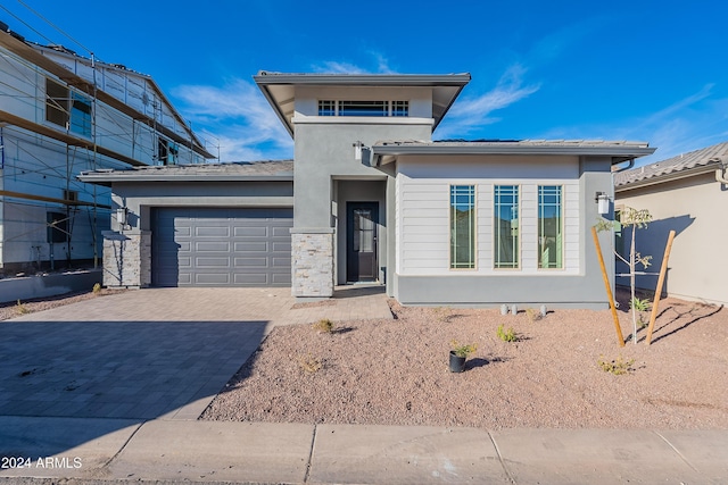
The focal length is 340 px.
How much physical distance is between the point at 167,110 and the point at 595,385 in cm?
2198

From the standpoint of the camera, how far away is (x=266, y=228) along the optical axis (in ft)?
33.5

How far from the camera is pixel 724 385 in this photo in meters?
3.88

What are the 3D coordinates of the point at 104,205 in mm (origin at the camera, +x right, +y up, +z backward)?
(-10371, 1498, -13406)

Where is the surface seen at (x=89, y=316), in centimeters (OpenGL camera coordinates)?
(-575, -155, -703)

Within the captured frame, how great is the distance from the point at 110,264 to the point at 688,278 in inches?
599

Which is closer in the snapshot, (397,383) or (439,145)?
(397,383)

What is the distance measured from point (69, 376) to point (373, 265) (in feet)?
24.5

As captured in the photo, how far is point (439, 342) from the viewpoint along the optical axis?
5230 mm

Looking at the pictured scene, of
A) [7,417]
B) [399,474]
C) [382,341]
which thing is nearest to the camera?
[399,474]

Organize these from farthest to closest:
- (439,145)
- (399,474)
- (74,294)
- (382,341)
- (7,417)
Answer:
(74,294) → (439,145) → (382,341) → (7,417) → (399,474)

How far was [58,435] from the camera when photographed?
2986mm

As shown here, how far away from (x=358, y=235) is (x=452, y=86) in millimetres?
4795

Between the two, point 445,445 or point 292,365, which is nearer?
point 445,445

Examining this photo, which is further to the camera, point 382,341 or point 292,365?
point 382,341

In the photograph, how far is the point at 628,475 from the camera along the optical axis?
254 centimetres

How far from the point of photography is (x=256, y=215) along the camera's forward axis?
10.2 metres

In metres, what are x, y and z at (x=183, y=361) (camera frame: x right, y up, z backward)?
(-2.47, -1.64, -4.61)

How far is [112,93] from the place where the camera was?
14.4m

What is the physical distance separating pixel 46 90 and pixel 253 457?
15027 millimetres

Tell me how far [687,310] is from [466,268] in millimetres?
4688

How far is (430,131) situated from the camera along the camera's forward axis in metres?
8.54

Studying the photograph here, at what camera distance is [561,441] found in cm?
291
